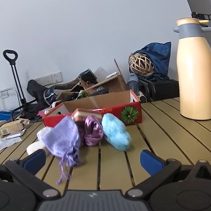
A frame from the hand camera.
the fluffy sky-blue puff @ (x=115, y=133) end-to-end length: 9.7 centimeters
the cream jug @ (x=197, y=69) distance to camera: 32.1 centimeters
